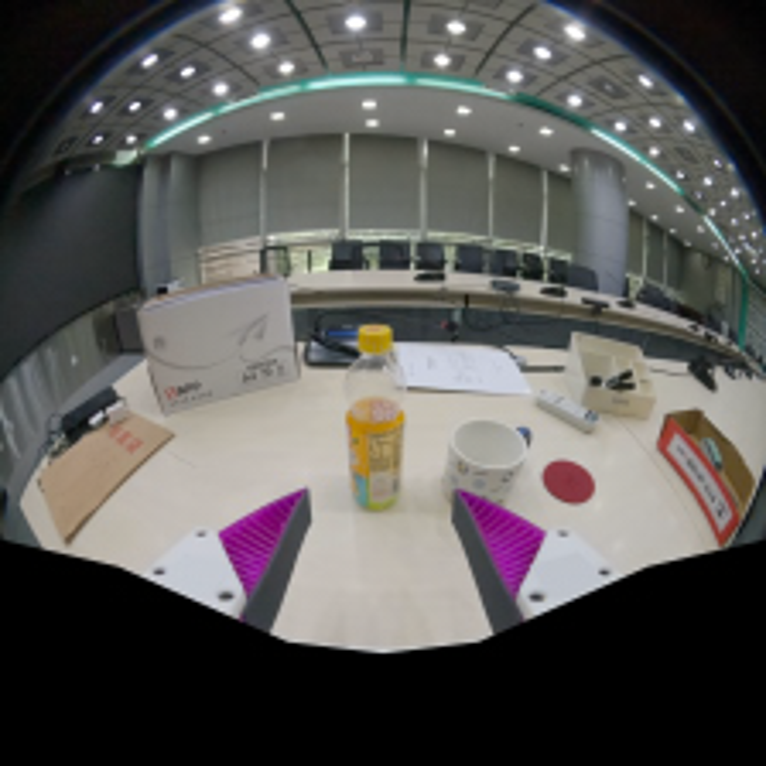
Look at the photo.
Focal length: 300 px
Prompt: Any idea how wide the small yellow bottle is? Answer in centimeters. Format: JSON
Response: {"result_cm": 5.3}

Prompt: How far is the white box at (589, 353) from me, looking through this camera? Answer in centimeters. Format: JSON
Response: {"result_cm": 55.3}

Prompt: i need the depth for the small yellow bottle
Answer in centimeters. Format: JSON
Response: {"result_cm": 26.5}

